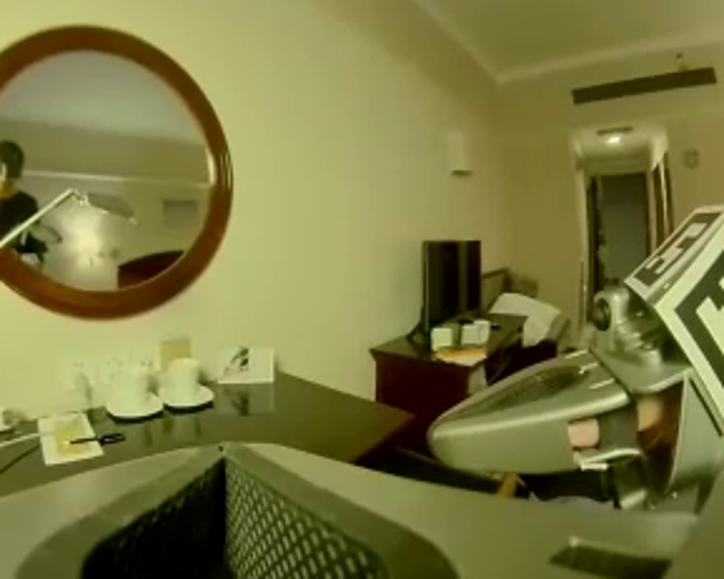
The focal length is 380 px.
1. Tell me the distance from the viewpoint to the point at 53,409. [cm] Round it. Number only.
70
2. Does the point at 78,324 appear closer to the camera than the point at 392,58 in this picture? True or false?
true
3. Is the distance from the camera to the point at 331,555 greater than the distance to the point at 274,382? True or false?
false
4. Along the viewing direction, how far away is the point at 362,61, in cm? Round it. Number only.
172
5. Depth of the point at 367,515 from the viewer, in cm? Round it. Number only.
7
